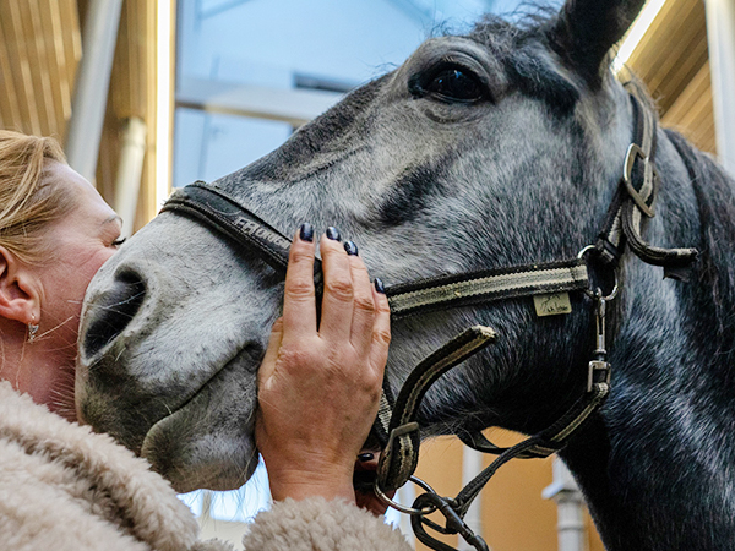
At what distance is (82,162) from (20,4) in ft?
3.96

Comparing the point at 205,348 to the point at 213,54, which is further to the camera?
the point at 213,54

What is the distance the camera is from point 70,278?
49.3 inches

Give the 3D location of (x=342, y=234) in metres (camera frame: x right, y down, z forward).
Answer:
(-0.03, -0.05, 1.19)

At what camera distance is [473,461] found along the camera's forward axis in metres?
4.19

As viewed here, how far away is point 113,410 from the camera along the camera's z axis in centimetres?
103

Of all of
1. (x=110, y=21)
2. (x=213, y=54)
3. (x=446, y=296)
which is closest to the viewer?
(x=446, y=296)

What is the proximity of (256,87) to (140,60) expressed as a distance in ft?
2.94

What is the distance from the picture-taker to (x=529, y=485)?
5373 mm

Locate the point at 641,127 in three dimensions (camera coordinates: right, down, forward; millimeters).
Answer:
(400, -216, 1343)

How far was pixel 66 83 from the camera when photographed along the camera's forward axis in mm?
5780

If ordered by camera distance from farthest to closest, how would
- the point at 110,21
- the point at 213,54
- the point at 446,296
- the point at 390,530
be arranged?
the point at 213,54 > the point at 110,21 > the point at 446,296 > the point at 390,530

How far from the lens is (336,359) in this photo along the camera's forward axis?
1.02 metres

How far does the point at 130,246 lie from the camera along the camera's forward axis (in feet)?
3.59

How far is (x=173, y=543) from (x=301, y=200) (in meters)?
0.47

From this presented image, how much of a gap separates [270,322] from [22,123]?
5284 mm

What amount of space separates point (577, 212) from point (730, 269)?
22 centimetres

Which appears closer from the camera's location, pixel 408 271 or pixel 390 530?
pixel 390 530

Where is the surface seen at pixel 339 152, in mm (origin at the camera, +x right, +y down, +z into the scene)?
(-39, -172, 1275)

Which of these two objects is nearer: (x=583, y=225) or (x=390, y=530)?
(x=390, y=530)

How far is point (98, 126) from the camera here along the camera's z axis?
4572 mm

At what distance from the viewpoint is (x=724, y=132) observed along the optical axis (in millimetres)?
4428

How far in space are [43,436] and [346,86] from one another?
623 centimetres
